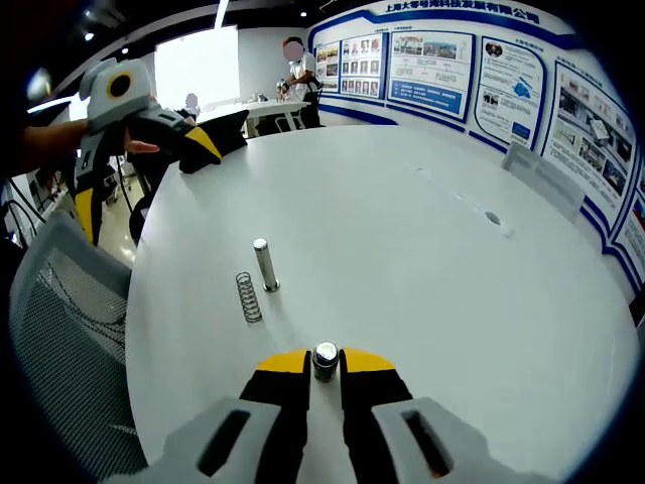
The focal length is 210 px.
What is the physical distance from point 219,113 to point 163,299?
251.0 cm

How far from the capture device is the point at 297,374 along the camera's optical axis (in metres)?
0.075

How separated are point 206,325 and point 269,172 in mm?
332

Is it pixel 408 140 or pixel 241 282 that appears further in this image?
pixel 408 140

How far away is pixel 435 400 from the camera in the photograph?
0.122 meters

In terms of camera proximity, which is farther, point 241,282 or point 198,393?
point 241,282

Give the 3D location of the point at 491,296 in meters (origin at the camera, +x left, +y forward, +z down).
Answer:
(-0.197, 0.194, 0.057)

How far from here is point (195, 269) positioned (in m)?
0.219

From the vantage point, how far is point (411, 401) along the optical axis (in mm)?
52

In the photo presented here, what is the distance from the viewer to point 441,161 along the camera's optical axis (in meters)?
0.524

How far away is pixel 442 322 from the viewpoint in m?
0.176

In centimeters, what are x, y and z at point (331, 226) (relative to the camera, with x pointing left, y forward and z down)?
(-0.6, 27.9, -3.0)

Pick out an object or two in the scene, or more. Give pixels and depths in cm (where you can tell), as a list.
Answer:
- standing pin (264, 264): 17.7 cm
- mesh chair (60, 334)

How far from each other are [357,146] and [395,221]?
0.359 m

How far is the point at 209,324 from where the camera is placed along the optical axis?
0.171 meters

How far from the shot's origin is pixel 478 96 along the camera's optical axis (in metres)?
1.206

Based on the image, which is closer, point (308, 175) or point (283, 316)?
point (283, 316)

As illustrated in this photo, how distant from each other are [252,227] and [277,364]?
224 mm
